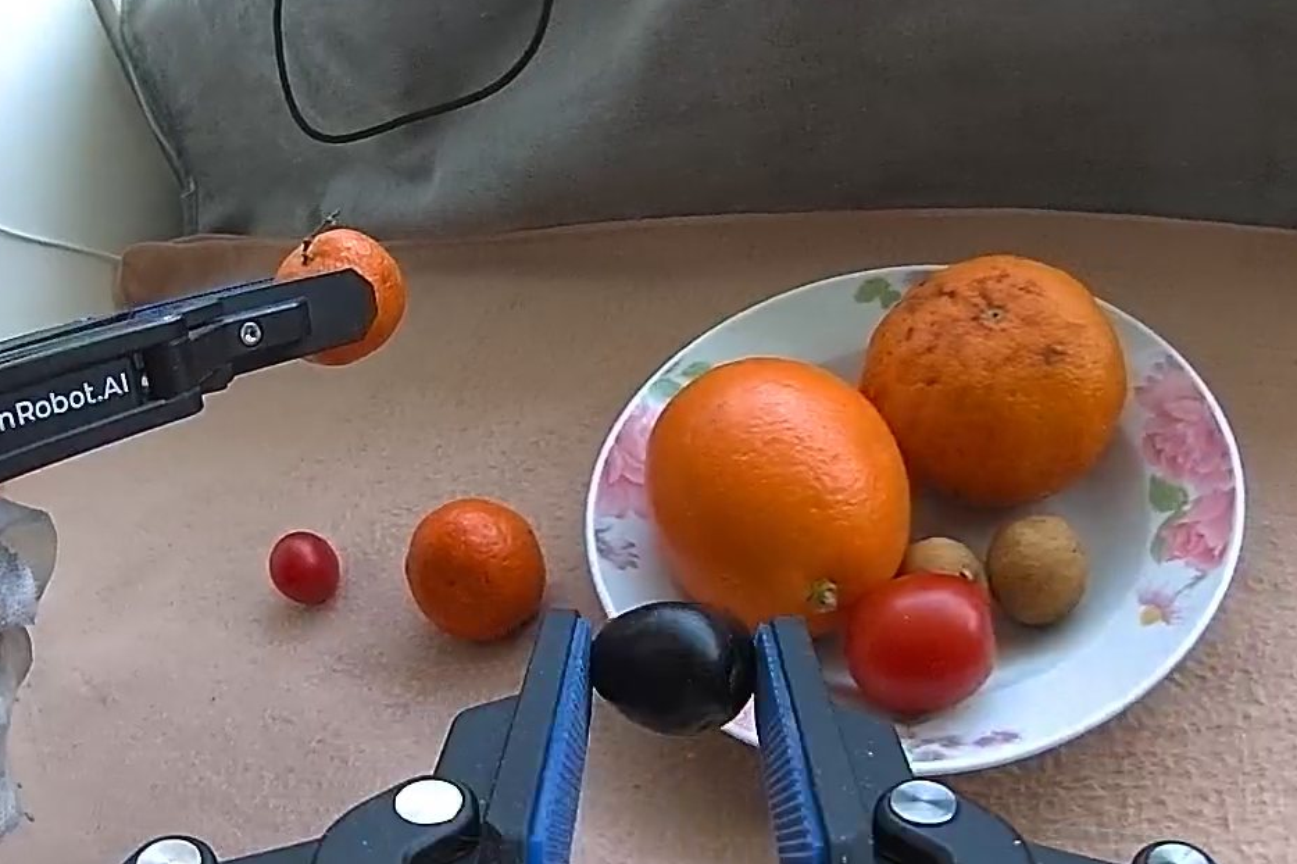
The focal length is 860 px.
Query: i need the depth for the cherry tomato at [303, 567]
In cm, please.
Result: ~26.7 centimetres
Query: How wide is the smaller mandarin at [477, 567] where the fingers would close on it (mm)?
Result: ~42 millimetres
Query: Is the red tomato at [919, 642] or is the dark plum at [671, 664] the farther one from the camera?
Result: the red tomato
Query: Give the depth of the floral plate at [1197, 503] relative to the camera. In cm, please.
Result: ~18.8 centimetres
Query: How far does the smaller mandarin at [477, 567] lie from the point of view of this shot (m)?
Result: ~0.231 metres
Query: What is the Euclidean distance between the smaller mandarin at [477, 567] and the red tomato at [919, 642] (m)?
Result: ~0.122 metres
